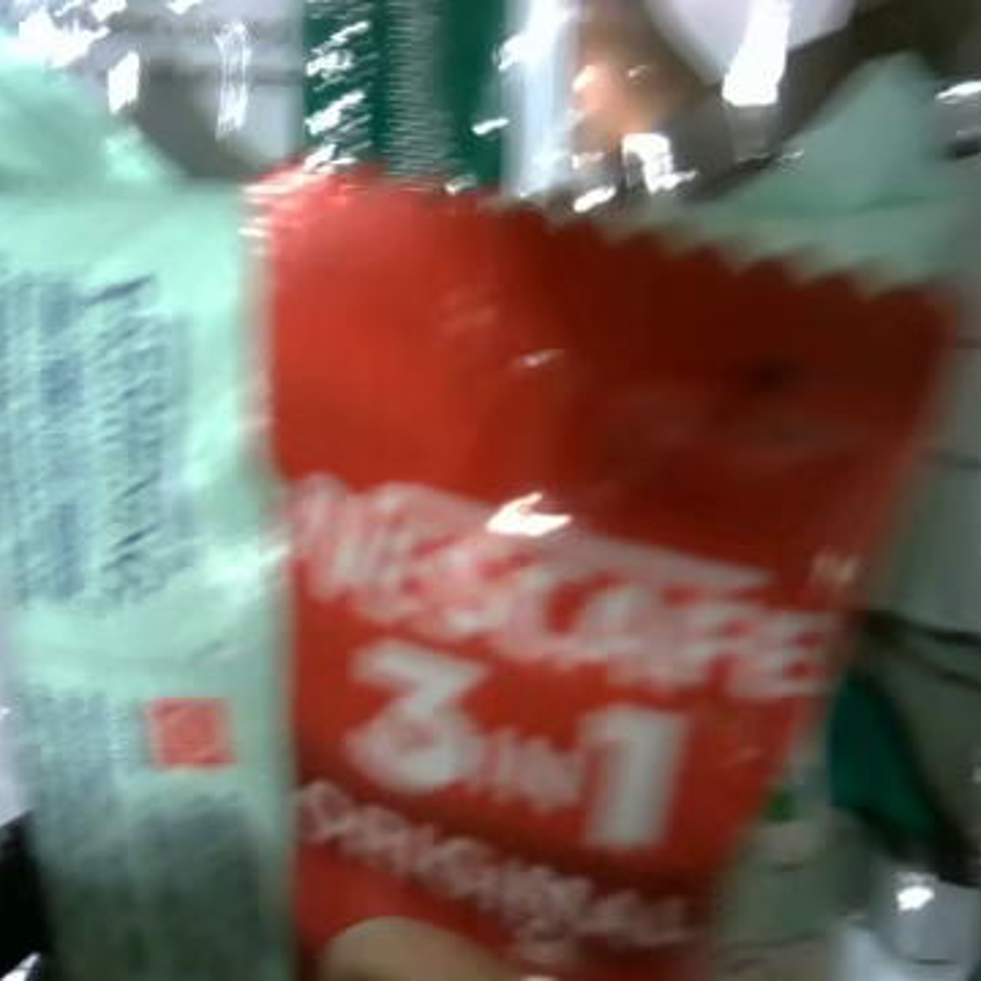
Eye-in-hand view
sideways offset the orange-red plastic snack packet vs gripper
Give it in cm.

Left by 0.3cm.

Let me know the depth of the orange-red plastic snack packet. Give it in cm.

5.8cm.

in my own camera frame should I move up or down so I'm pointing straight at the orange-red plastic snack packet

Up.

